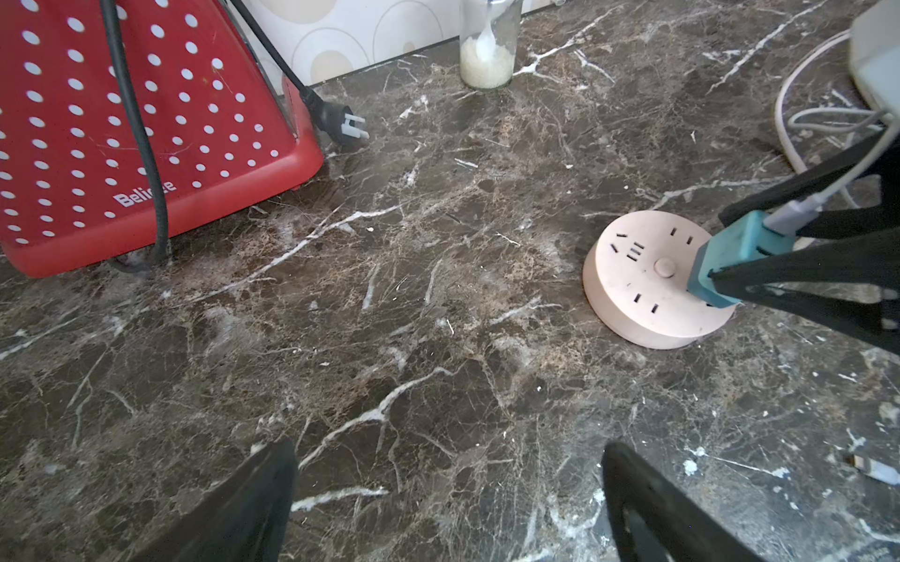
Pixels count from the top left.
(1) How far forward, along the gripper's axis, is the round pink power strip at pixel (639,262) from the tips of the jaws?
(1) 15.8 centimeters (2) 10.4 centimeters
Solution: (1)
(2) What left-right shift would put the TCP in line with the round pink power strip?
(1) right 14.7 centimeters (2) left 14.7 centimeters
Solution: (1)
